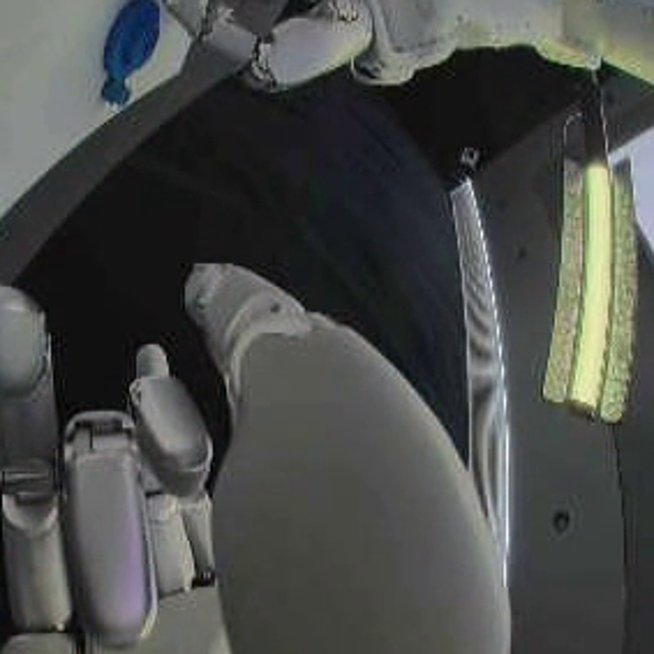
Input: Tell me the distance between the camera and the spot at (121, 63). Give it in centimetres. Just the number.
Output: 19.0
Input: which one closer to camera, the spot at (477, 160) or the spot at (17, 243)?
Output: spot at (17, 243)
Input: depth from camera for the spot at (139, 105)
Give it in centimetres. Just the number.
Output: 30.7
